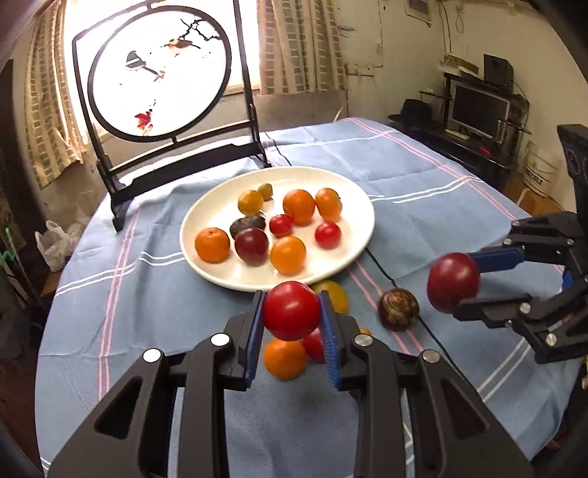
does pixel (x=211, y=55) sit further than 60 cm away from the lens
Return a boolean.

False

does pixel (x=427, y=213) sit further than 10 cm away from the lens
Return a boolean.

True

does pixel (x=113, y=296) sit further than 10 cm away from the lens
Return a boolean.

True

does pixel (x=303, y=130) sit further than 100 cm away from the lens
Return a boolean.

False

